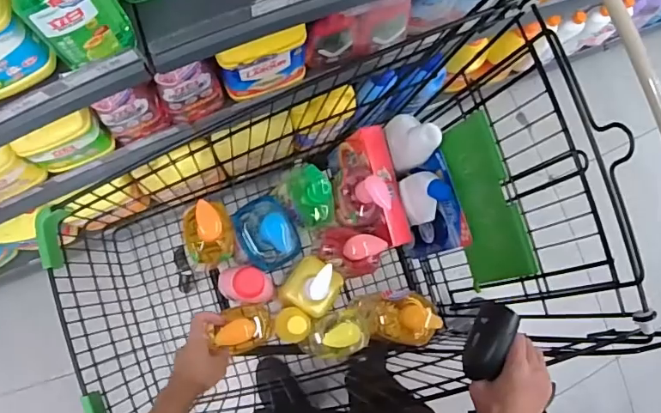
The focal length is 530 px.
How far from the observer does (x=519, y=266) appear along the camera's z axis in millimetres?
769

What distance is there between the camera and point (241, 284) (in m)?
0.759

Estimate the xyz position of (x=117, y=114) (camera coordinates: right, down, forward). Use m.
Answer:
(-0.341, -0.145, 0.791)

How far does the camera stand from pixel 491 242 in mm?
815

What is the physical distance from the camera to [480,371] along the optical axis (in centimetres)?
57.5

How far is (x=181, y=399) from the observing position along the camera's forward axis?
1.909ft

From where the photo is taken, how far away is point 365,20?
87.2 centimetres

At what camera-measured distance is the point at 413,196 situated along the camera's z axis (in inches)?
34.61

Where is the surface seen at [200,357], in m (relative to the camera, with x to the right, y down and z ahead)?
(-0.176, 0.207, 0.684)

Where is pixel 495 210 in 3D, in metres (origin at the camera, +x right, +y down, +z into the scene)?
(0.254, 0.008, 0.791)

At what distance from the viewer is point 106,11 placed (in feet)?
1.735

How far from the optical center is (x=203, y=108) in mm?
930
